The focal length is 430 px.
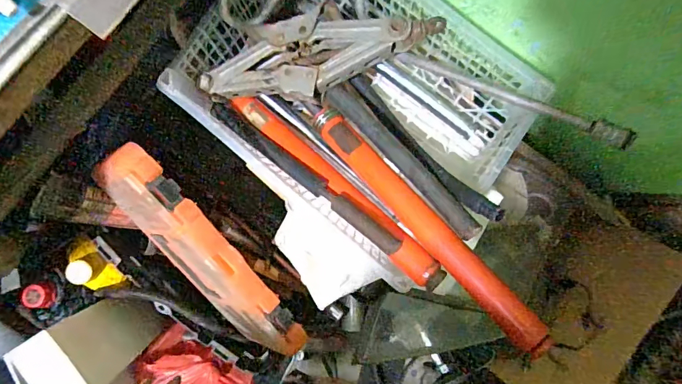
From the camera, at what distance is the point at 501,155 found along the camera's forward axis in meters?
0.532

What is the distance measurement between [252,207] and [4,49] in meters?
0.476

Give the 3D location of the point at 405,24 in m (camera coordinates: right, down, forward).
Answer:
(0.080, -0.207, 0.532)

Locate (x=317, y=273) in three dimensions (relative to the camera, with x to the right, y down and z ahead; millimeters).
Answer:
(-37, 129, 683)

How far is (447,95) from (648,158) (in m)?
0.337

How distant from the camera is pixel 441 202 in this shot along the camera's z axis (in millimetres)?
519

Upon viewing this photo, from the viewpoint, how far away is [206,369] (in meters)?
0.820

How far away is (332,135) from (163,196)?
0.765 feet

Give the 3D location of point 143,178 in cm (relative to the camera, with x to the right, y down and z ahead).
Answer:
(-25.2, -1.7, 55.1)

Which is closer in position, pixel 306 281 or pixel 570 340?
pixel 306 281

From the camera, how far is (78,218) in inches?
25.89

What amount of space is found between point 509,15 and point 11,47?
1.740 feet

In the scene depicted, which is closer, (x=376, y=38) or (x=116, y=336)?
(x=376, y=38)

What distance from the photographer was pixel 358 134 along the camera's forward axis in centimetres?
56.7

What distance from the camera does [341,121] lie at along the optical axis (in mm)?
573

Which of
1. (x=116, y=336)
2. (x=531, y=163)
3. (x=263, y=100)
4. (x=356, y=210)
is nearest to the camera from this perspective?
(x=356, y=210)

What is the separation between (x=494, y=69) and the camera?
1.868 feet

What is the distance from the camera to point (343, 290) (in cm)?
66.6

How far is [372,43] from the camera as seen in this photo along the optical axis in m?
0.545

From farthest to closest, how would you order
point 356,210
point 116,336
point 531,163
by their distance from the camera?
1. point 531,163
2. point 116,336
3. point 356,210

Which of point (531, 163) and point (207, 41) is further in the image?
point (531, 163)

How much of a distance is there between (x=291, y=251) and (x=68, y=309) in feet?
1.210

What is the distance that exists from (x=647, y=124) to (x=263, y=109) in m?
0.604
